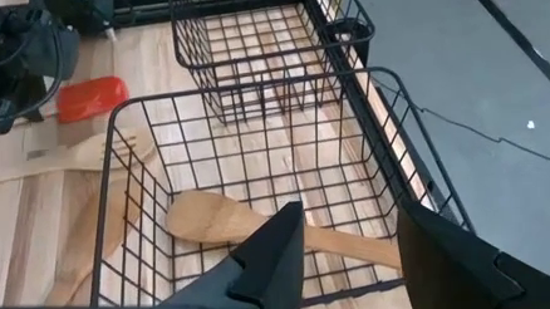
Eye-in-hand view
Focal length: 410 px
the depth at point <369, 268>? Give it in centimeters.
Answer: 41.2 cm
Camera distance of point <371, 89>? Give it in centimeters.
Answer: 55.2 cm
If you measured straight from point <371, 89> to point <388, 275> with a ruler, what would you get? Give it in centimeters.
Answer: 26.0 cm
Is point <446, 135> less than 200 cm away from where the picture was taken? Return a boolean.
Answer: true
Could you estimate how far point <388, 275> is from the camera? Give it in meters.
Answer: 0.406 m
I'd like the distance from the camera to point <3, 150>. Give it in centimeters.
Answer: 52.4 cm
